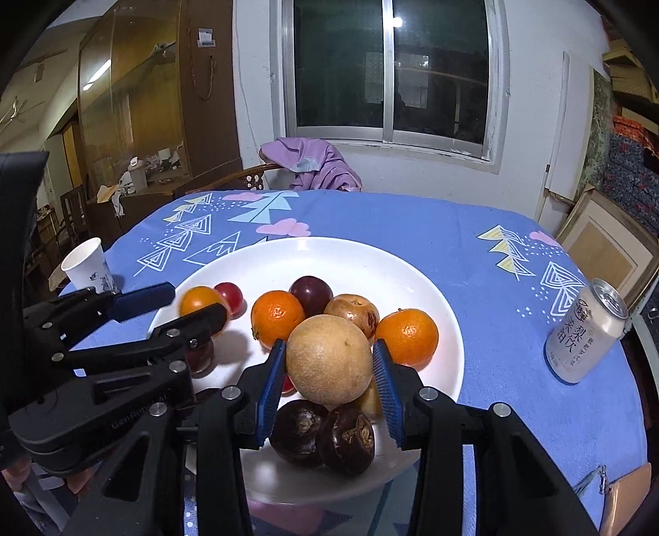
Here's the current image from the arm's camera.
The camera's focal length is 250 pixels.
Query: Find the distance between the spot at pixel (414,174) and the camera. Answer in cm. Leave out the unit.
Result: 112.1
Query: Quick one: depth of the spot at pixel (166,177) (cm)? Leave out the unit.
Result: 99.4
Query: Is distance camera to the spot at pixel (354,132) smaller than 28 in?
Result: No.
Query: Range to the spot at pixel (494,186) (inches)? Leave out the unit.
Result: 39.9
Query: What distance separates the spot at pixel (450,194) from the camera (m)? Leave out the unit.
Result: 1.121
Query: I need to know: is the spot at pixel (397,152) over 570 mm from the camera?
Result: Yes.
